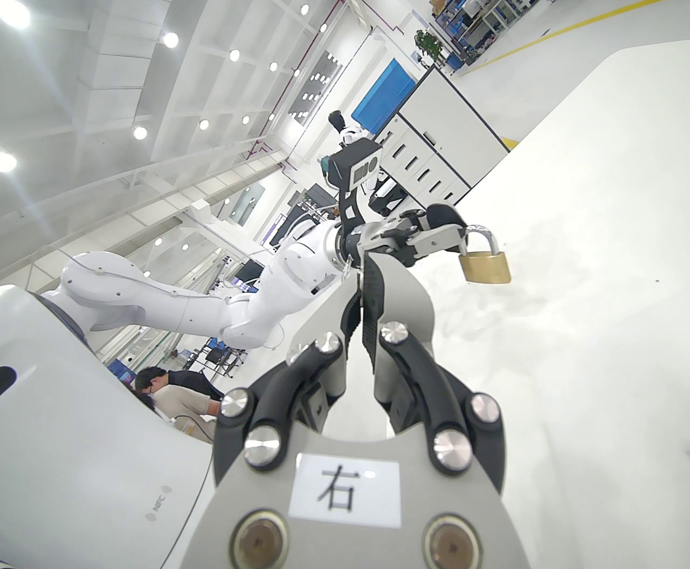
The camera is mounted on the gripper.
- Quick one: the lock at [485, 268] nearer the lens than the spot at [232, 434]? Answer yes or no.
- No.
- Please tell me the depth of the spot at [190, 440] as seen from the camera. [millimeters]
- The camera is 372 millimeters from the spot at [190, 440].
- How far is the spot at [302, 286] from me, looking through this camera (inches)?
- 18.0 inches or so.
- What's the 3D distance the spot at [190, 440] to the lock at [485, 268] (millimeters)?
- Estimated: 480 millimeters.
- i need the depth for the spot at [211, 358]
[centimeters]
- 500.6 centimeters.
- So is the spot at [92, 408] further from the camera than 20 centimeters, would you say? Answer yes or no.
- Yes.
